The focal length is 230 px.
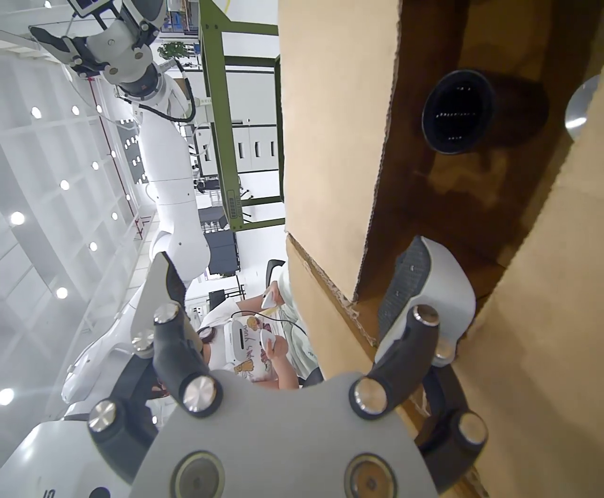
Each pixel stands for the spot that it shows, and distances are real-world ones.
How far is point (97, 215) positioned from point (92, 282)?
1.590 meters

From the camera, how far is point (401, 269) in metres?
0.095

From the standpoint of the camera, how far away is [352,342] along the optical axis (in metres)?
0.149

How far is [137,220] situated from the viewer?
6.239 metres

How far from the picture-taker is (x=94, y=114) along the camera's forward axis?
16.916ft

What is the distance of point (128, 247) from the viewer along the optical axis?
5821 mm

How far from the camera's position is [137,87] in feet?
1.047

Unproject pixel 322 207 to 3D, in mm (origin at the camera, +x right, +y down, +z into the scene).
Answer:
(20, -23, 157)

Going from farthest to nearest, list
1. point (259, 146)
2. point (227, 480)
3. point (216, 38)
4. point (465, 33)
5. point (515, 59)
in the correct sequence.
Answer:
1. point (259, 146)
2. point (216, 38)
3. point (465, 33)
4. point (515, 59)
5. point (227, 480)

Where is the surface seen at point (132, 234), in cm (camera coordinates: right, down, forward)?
(-442.4, -14.5, 608.8)

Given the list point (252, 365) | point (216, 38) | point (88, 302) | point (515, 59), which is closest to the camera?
point (515, 59)

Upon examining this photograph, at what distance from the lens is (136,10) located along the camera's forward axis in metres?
0.231

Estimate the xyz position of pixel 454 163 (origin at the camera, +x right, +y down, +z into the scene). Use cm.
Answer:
(15.3, -7.3, 20.5)

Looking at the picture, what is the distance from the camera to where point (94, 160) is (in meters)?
5.230

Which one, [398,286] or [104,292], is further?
[104,292]

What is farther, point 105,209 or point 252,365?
point 105,209

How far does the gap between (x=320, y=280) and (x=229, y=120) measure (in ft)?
2.255

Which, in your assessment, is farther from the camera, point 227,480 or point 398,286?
point 398,286

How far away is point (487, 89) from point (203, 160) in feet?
6.067

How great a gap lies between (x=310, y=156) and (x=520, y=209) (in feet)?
0.556

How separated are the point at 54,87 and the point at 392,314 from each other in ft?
23.596

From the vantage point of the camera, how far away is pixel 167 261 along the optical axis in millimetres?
109

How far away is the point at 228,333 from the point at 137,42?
2.740ft
